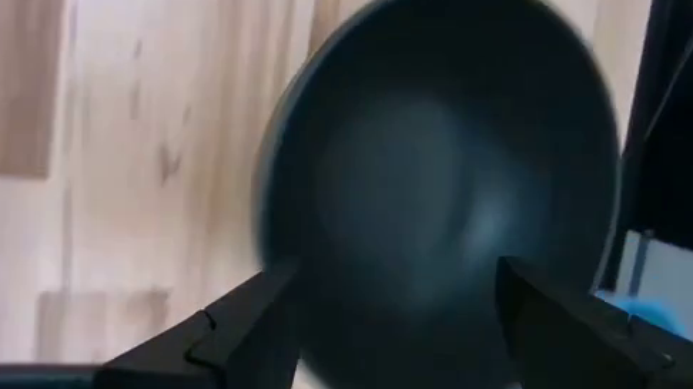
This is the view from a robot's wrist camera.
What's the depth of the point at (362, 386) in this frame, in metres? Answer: Close to 0.167 m.
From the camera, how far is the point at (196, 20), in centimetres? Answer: 18.2 cm from the camera.
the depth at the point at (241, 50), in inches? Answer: The depth is 7.5 in.
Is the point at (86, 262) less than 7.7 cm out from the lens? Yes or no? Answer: no
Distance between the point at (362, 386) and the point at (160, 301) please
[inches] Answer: 3.5 in or so.
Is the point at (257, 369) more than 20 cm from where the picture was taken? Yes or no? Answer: no
